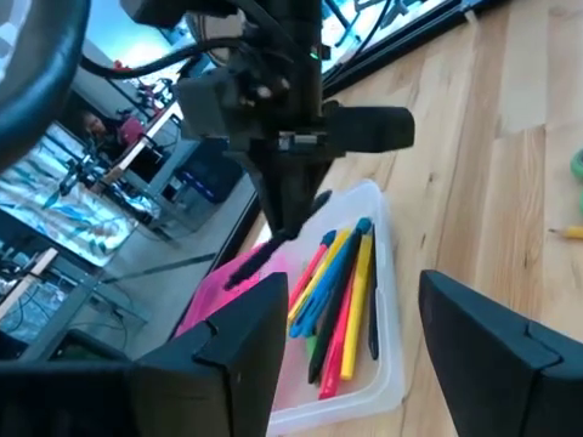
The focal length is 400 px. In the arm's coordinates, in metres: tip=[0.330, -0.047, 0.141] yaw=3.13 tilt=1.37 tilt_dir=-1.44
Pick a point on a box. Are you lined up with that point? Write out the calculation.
Box: at (378, 376)
Where the gripper would land if it went straight down: below the picture
Gap right in the picture ≈ -0.063 m
Gap up in the picture ≈ 0.070 m
Picture right, in the arm's axes = (cos(yaw), sin(yaw)) = (cos(3.13), sin(3.13)) = (-1.000, 0.012)
Picture up, in the arm's axes = (-sin(yaw), cos(yaw)) = (-0.012, -1.000)
Move = gap right × picture right + gap up × picture up = -0.063 × (-1.000, 0.012) + 0.070 × (-0.012, -1.000) = (0.062, -0.071) m
Goal = tip + move = (0.330, -0.047) + (0.062, -0.071) = (0.392, -0.118) m
Length of the move = √(0.062² + (-0.071)²) = 0.094 m
Lined up (within 0.02 m)? 0.094 ≥ 0.02, so no
